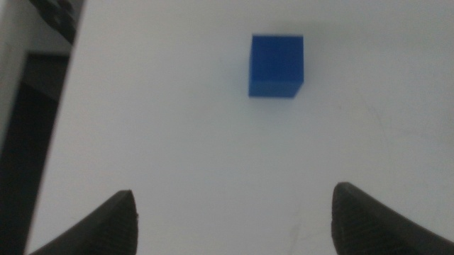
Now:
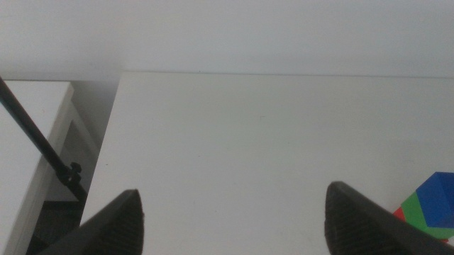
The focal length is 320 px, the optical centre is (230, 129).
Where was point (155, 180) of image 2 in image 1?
[156, 15]
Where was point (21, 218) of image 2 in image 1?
out of view
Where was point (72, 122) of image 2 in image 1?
out of view
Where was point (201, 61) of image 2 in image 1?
out of view
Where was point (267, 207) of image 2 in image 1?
[314, 63]
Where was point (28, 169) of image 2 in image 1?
out of view
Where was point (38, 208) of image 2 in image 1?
[7, 48]
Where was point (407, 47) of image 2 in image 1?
out of view
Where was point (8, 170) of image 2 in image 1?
out of view
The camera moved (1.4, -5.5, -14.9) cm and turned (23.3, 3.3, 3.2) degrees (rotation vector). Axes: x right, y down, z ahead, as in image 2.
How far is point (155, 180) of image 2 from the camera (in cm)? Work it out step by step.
Match in image 1: (156, 15)
Lens distortion: small
With the camera's turn undone = (156, 15) rotated by (-23.3, -3.3, -3.2) degrees = (138, 154)
Disparity in y = 154 − 180 = -26 px
Pixels from centre = 154 − 129 = 25 px
Depth = (focal length × move down − pixels from centre × move ahead) / disparity = (320 × (-5.5) − 25 × (-14.9)) / (-26) = (-1760 − (-372.5)) / (-26) = -1387.5 / (-26) = 53.4 cm
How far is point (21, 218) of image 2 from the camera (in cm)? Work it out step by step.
Match in image 1: out of view, so can't triangulate
Estimated depth ≈ 51.2 cm
